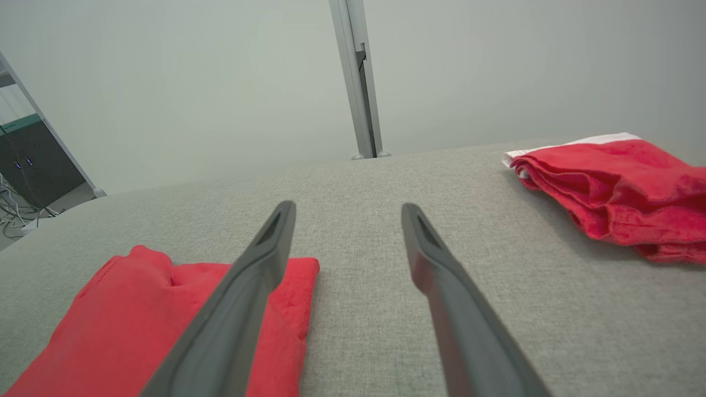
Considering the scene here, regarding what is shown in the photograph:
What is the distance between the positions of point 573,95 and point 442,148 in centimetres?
29.1

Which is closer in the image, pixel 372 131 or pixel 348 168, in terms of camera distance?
pixel 348 168

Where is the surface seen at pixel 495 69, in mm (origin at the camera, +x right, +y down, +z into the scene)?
(302, -267, 567)

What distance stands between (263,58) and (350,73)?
0.21m

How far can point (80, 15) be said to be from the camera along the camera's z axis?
628mm

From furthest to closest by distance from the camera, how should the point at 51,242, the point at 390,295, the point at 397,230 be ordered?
the point at 51,242, the point at 397,230, the point at 390,295

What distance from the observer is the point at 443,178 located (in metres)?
0.31

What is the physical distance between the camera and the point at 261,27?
594mm

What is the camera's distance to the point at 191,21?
60.6 centimetres

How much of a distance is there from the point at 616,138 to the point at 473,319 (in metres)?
0.33

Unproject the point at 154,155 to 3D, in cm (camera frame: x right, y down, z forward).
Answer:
(-62.0, -12.3, 83.0)

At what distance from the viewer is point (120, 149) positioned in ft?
2.75

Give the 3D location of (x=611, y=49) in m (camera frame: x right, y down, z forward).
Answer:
(0.514, -0.288, 0.510)

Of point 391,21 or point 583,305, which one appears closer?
point 583,305

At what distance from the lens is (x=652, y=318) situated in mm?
148

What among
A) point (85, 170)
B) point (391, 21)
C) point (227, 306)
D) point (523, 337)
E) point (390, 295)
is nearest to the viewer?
point (227, 306)

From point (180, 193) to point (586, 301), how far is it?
51.5cm

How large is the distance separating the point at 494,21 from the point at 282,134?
53.9 centimetres

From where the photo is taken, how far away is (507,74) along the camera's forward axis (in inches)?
22.41

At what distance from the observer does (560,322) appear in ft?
0.51

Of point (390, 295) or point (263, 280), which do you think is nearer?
point (263, 280)

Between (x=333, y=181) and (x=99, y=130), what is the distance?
2.964ft

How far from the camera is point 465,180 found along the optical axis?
30.3 centimetres
